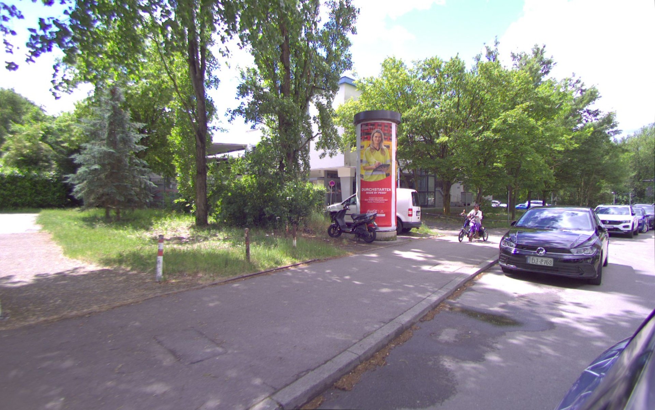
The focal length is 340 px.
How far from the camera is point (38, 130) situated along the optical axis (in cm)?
2451

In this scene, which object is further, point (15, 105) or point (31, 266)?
point (15, 105)

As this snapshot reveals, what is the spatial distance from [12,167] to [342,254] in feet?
86.3

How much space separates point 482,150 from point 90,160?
19025mm

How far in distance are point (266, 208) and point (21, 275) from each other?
707 centimetres

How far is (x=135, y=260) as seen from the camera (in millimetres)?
6419

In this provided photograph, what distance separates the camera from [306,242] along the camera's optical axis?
8.75 m

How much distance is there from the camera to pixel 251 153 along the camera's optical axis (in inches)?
507

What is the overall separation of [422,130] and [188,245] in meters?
17.3

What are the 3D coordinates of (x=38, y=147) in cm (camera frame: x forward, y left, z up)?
(2444, 2056, 370)

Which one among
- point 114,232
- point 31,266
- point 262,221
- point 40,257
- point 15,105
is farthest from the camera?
point 15,105

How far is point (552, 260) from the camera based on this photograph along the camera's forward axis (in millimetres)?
6334

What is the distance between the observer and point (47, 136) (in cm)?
2558

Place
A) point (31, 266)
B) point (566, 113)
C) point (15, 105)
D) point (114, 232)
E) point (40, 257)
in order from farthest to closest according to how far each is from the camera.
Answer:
1. point (15, 105)
2. point (566, 113)
3. point (114, 232)
4. point (40, 257)
5. point (31, 266)

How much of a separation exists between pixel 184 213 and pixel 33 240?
7.64 metres

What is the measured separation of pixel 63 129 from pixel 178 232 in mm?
20015

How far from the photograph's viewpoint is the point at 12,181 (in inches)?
906

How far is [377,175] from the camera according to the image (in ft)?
36.5

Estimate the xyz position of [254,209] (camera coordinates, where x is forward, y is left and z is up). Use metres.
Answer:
(12.33, 2.50, -0.31)

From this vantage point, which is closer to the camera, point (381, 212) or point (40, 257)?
point (40, 257)

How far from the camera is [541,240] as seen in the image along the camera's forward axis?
21.5 ft

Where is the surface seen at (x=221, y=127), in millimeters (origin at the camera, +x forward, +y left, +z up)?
(13928, 4187, 2923)
